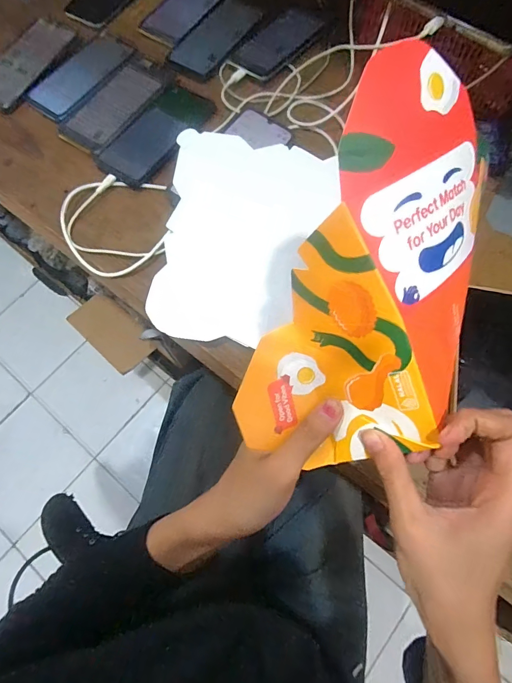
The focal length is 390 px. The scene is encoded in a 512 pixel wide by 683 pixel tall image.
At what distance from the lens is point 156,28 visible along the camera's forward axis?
0.56 meters

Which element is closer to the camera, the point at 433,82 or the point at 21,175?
the point at 433,82

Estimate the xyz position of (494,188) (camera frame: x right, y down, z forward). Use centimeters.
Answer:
(29.0, -18.6, 47.6)

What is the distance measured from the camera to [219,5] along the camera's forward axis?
1.886ft

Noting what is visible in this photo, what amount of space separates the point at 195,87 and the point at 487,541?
580 millimetres

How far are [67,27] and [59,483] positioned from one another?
1028 millimetres

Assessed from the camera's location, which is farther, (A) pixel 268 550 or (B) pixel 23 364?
(B) pixel 23 364

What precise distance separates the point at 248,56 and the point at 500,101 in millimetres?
330

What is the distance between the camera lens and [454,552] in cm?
20.3

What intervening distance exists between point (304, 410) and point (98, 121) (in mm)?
480

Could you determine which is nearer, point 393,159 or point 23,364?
point 393,159

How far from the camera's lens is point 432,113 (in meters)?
0.19

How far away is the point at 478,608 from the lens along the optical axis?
20.7 cm

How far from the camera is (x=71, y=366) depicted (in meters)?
1.20

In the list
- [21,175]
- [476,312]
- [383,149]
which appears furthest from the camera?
[21,175]

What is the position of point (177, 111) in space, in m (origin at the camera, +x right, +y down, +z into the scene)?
(-0.103, -0.300, 0.503)

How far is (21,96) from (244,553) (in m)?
0.69

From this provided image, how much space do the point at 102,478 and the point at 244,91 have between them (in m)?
1.01

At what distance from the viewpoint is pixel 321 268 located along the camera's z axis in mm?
204

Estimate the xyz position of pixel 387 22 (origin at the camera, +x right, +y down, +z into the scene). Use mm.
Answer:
(152, -370, 452)

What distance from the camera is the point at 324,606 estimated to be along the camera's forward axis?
493 millimetres

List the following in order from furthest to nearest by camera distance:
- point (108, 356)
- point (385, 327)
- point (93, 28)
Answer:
point (108, 356), point (93, 28), point (385, 327)

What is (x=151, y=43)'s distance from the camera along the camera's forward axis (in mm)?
550
